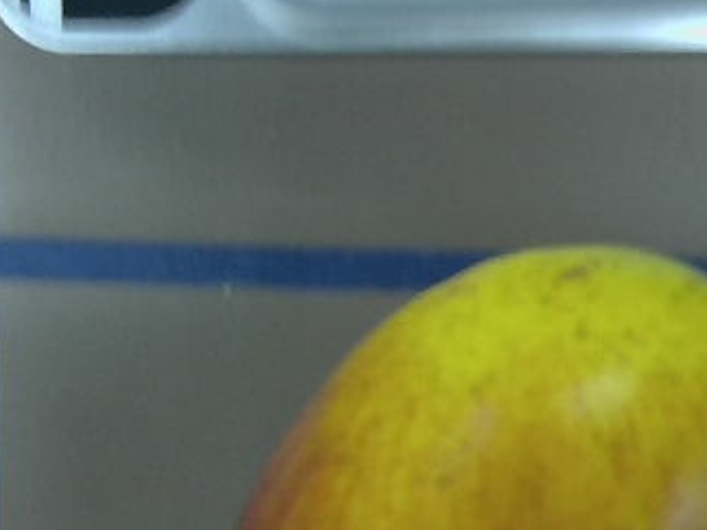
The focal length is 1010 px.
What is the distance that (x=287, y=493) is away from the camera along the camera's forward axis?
119 mm

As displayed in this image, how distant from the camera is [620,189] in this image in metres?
0.227

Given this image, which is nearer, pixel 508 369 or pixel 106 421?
pixel 508 369

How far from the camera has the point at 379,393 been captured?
119 millimetres

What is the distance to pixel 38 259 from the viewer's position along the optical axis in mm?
247

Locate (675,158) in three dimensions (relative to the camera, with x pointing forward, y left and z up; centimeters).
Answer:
(22.5, -7.2, 2.4)

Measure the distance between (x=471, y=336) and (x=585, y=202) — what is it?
11.8cm

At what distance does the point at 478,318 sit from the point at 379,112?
0.119 metres

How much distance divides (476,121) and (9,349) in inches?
4.91

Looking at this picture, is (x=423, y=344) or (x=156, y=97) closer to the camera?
(x=423, y=344)

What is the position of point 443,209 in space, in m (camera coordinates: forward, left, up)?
(0.232, -0.021, 0.013)

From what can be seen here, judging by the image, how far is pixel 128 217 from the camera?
24.3cm

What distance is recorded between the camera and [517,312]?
0.118 meters

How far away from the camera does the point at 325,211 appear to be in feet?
0.774

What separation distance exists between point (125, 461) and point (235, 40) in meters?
0.104

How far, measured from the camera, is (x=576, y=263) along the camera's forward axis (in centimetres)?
12.6

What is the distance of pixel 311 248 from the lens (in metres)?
0.237

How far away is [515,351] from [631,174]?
124mm

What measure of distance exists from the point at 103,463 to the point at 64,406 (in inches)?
0.66

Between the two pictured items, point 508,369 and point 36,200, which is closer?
point 508,369

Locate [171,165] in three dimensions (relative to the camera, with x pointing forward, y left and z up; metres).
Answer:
(0.240, 0.043, 0.023)
